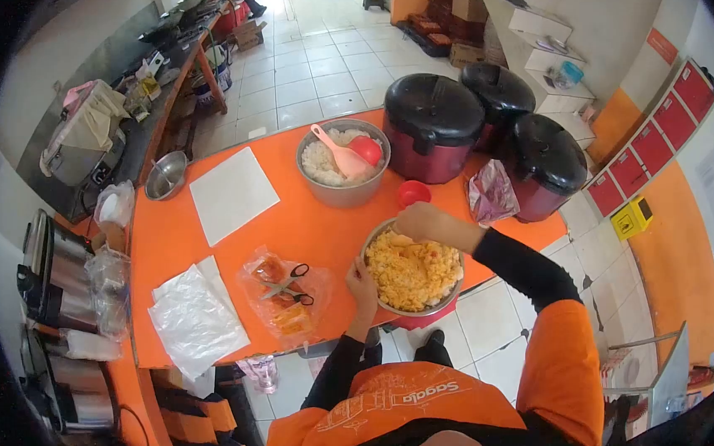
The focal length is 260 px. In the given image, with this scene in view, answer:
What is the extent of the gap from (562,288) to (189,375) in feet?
2.605

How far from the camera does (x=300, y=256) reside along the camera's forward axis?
2.076 feet

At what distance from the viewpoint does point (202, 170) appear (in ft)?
2.560

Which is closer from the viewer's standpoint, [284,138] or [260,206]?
[260,206]

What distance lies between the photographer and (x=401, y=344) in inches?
52.26

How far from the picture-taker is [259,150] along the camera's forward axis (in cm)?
79.4

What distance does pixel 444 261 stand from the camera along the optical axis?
0.539 meters

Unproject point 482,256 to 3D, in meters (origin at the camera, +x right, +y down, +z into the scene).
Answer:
(0.188, 0.053, 0.351)

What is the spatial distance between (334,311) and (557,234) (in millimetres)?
718

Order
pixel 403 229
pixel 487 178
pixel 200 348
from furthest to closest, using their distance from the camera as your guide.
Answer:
pixel 487 178
pixel 200 348
pixel 403 229

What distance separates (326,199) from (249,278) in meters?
0.297

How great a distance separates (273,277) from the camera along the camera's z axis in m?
0.607

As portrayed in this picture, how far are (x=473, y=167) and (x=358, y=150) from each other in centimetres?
39.5

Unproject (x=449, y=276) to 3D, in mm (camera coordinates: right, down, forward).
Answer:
(202, 120, 530)

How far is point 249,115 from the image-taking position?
2165 mm

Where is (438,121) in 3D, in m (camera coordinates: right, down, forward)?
(0.195, -0.246, 0.563)

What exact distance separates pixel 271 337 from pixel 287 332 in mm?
47

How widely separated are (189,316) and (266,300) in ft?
0.818

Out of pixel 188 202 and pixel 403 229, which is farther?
pixel 188 202

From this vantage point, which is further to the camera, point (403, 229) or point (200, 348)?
point (200, 348)

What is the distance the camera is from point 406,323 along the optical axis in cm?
104.5

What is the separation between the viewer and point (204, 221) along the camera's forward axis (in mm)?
699

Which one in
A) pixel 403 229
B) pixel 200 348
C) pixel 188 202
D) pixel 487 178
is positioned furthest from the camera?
pixel 188 202
